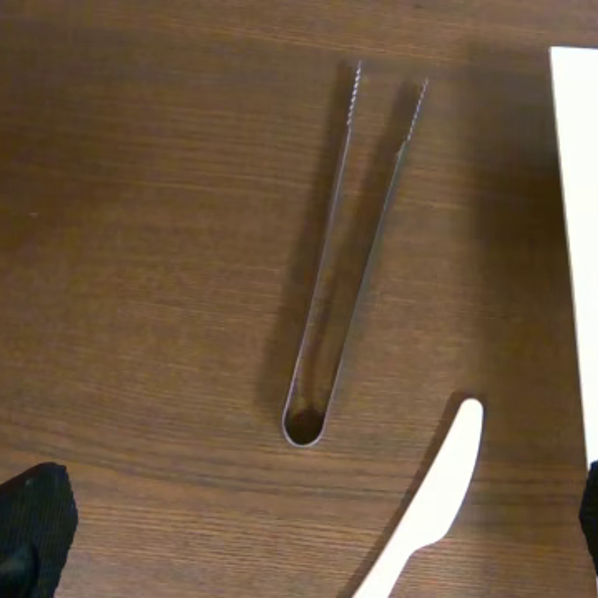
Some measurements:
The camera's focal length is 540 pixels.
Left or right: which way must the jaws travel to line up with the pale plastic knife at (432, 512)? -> right
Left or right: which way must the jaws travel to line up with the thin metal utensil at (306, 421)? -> left
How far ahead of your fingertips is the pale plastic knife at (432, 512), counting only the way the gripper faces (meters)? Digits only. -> 0.13
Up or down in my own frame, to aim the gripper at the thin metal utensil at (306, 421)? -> down
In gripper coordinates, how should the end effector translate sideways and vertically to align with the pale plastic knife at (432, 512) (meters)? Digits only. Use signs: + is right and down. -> [0.05, 0.14]
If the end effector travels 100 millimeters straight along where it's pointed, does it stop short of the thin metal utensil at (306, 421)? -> yes
